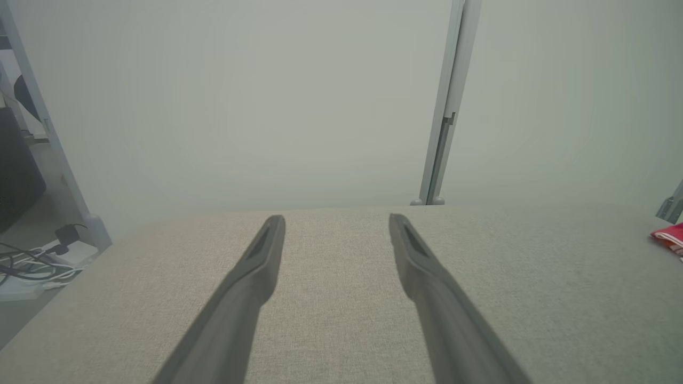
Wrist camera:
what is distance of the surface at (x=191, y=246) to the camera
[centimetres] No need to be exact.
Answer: 39cm.
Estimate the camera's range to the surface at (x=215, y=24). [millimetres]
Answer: Depth: 561mm.
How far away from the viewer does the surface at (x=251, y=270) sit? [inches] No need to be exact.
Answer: About 3in from the camera.
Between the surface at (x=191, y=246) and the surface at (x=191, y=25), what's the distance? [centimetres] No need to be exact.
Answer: Around 50cm, point to point.
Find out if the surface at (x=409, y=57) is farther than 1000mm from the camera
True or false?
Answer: false
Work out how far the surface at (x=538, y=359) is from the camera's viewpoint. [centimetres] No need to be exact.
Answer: Maybe 24cm.
